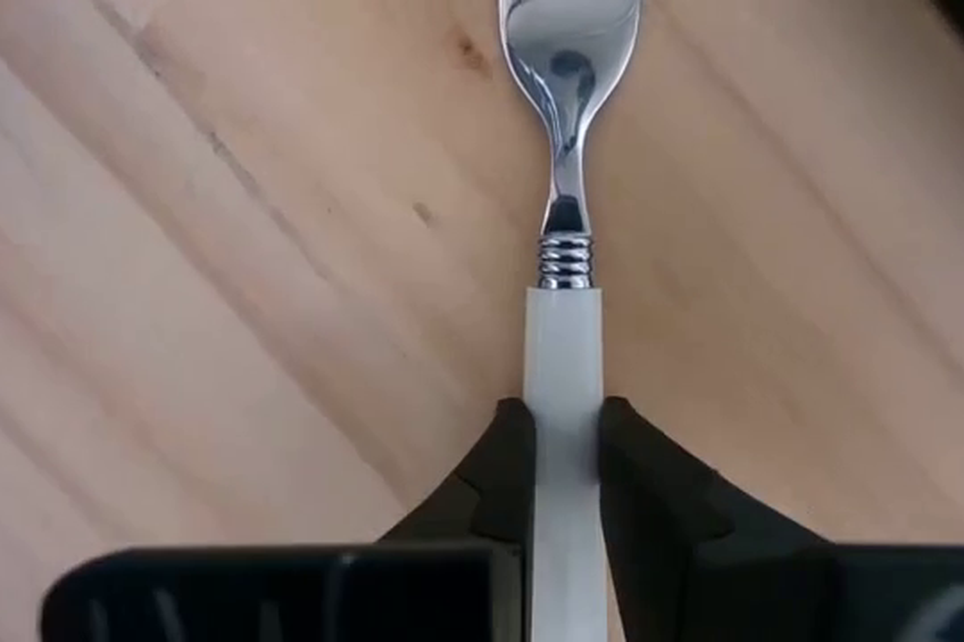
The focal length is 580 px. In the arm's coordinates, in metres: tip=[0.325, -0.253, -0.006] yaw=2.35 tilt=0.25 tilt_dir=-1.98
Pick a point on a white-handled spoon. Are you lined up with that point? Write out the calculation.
White-handled spoon: at (565, 357)
Going straight down, the gripper lands at: (572, 421)
Gap right in the picture ≈ -0.002 m
Gap up in the picture ≈ 0.014 m
Picture right, in the arm's axes = (cos(yaw), sin(yaw)) = (cos(2.35), sin(2.35)) = (-0.703, 0.711)
Picture up, in the arm's axes = (-sin(yaw), cos(yaw)) = (-0.711, -0.703)
Move = gap right × picture right + gap up × picture up = -0.002 × (-0.703, 0.711) + 0.014 × (-0.711, -0.703) = (-0.009, -0.011) m
New position = tip + move = (0.325, -0.253) + (-0.009, -0.011) = (0.316, -0.264) m
Distance to move = √((-0.009)² + (-0.011)²) = 0.014 m
Lined up (within 0.02 m)? 0.014 < 0.02, so yes
